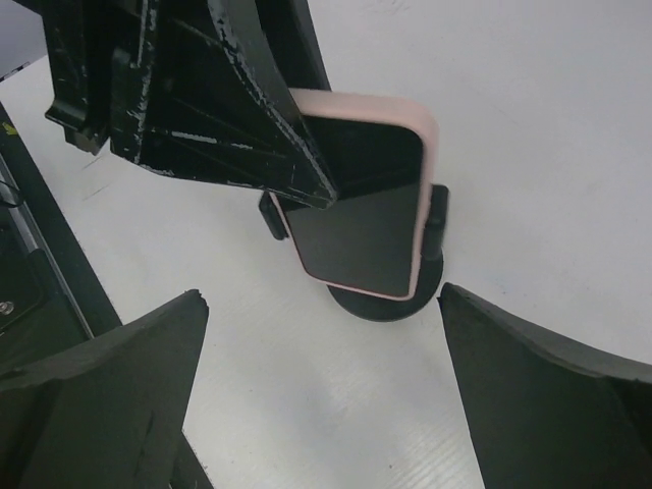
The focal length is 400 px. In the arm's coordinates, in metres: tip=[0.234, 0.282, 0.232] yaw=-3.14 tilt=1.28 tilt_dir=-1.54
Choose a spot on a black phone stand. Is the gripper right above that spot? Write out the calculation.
Black phone stand: pixel (370, 308)
Spot straight below the gripper: (352, 364)
Offset right in the image ≈ 0.018 m
Offset up in the image ≈ 0.047 m
Image right, in the arm's axes = (cos(yaw), sin(yaw)) = (cos(-3.14), sin(-3.14)) = (-1.000, -0.002)
Image up, in the arm's axes = (-sin(yaw), cos(yaw)) = (0.002, -1.000)
Move = offset right × image right + offset up × image up = 0.018 × (-1.000, -0.002) + 0.047 × (0.002, -1.000) = (-0.018, -0.047) m
New position = tip + move = (0.234, 0.282) + (-0.018, -0.047) = (0.216, 0.235) m
Distance to move = √((-0.018)² + (-0.047)²) = 0.050 m
Lined up (within 0.02 m)? 0.050 ≥ 0.02, so no
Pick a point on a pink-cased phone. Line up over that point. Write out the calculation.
Pink-cased phone: pixel (392, 111)
Spot straight below the gripper: (352, 364)
Offset right in the image ≈ 0.028 m
Offset up in the image ≈ 0.056 m
Image right, in the arm's axes = (cos(yaw), sin(yaw)) = (cos(-3.14), sin(-3.14)) = (-1.000, -0.002)
Image up, in the arm's axes = (-sin(yaw), cos(yaw)) = (0.002, -1.000)
Move = offset right × image right + offset up × image up = 0.028 × (-1.000, -0.002) + 0.056 × (0.002, -1.000) = (-0.028, -0.056) m
New position = tip + move = (0.234, 0.282) + (-0.028, -0.056) = (0.206, 0.226) m
Distance to move = √((-0.028)² + (-0.056)²) = 0.063 m
Lined up before the move (within 0.02 m)? 0.063 ≥ 0.02, so no
